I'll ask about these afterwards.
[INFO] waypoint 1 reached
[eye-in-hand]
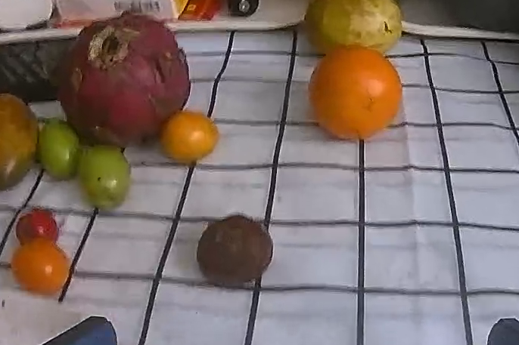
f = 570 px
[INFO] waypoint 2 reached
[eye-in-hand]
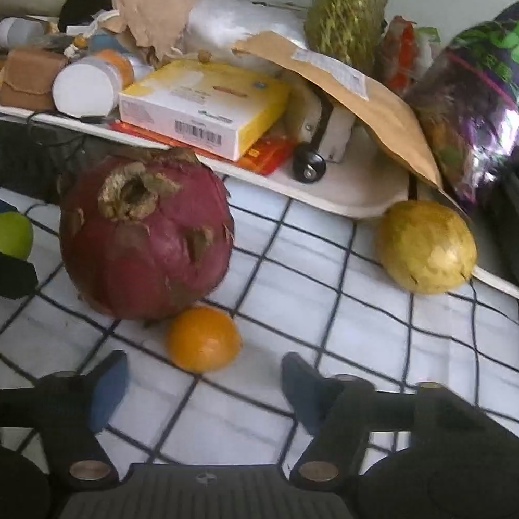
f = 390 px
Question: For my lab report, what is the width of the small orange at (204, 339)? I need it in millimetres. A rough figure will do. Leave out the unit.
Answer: 31

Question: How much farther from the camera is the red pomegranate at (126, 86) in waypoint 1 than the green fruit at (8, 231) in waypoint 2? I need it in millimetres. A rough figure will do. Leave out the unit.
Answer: 125

